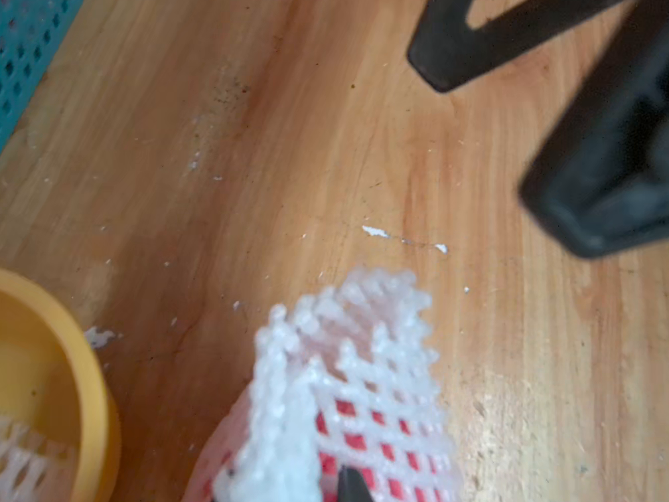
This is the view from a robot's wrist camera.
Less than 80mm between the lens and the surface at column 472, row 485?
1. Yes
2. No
2
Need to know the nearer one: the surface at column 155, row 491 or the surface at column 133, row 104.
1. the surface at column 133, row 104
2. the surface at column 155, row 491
2
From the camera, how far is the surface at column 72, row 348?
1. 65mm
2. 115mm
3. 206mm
2
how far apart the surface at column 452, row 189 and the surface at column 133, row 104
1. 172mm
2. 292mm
1
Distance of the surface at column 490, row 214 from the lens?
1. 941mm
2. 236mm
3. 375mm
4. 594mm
2
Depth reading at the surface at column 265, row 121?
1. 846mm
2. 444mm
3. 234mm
3
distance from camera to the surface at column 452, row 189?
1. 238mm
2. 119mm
1
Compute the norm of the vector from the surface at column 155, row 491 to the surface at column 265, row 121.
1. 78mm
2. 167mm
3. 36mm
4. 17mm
2
